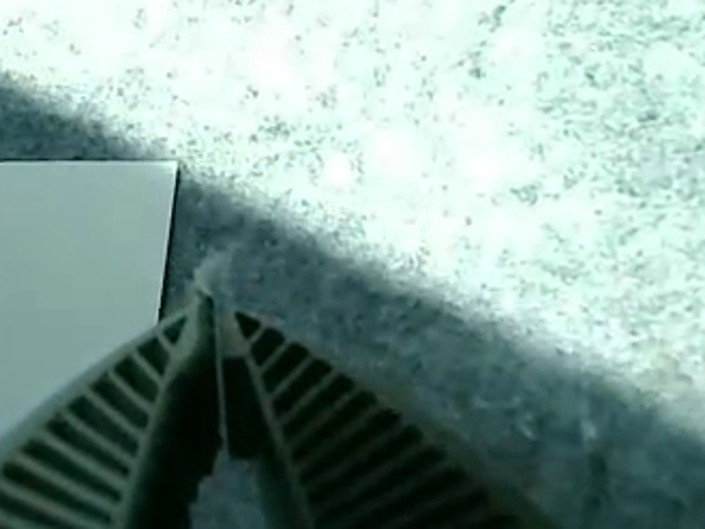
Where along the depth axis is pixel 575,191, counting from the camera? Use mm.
The camera is 177 mm from pixel 575,191.
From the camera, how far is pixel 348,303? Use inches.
About 7.4 in from the camera.
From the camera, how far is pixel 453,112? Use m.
It's about 0.187 m away.
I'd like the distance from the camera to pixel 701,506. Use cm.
Pixel 701,506 sits about 16.3 cm away.
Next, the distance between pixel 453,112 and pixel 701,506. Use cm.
~8.1 cm
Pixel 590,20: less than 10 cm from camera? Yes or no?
no
